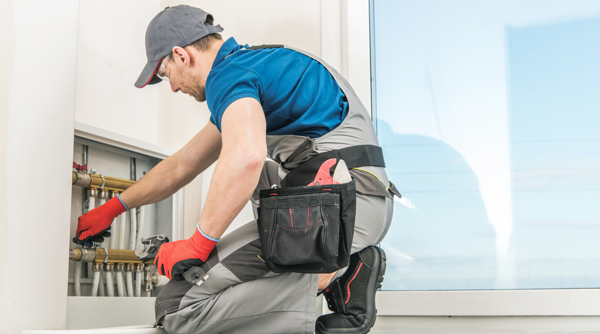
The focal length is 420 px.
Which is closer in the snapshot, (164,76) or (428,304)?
(164,76)

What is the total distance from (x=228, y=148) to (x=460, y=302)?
1103 mm

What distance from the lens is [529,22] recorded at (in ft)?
5.19

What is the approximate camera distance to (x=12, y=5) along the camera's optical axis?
3.07 feet

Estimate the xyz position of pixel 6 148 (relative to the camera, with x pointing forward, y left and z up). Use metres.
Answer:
(0.90, 0.63, 0.04)

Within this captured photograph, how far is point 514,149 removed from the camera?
61.1 inches

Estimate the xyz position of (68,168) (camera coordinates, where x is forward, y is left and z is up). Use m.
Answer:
(1.04, 0.57, 0.00)

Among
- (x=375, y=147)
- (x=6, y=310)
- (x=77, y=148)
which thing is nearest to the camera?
(x=6, y=310)

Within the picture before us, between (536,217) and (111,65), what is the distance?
5.62 ft

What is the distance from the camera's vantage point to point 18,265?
35.7 inches

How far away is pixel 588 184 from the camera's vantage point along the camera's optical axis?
4.82 feet

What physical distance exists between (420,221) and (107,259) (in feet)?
3.67

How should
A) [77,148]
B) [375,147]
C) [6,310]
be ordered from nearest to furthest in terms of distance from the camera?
[6,310] → [375,147] → [77,148]

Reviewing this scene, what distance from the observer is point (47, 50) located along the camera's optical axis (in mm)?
1011

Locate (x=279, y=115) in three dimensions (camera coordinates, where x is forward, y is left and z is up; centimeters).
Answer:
(106, 5, 13)

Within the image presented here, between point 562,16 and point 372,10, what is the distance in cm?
71

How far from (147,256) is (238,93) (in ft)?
1.83

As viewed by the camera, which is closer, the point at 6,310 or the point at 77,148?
the point at 6,310

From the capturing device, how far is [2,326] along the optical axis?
87cm

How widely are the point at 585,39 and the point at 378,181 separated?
107 centimetres

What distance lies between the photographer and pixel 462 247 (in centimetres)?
157

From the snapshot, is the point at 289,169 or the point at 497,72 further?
the point at 497,72

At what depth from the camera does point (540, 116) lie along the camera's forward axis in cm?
154
